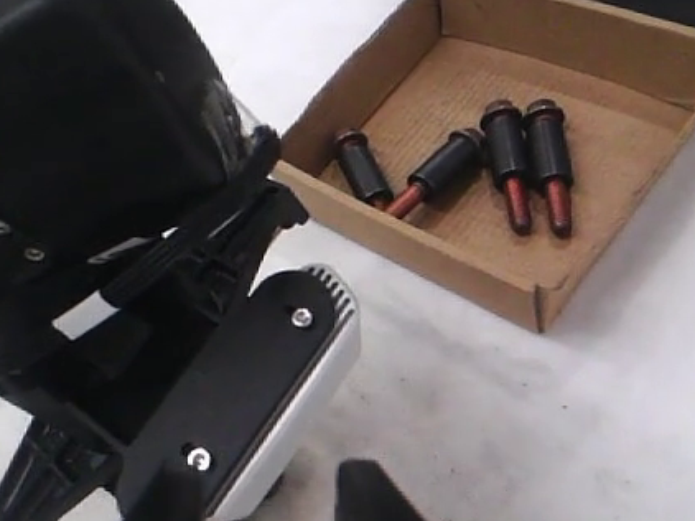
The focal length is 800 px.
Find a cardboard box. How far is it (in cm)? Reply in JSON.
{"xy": [471, 40], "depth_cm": 45.7}
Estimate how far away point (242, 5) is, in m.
0.534
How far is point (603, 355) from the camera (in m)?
0.345
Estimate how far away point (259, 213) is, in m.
0.278
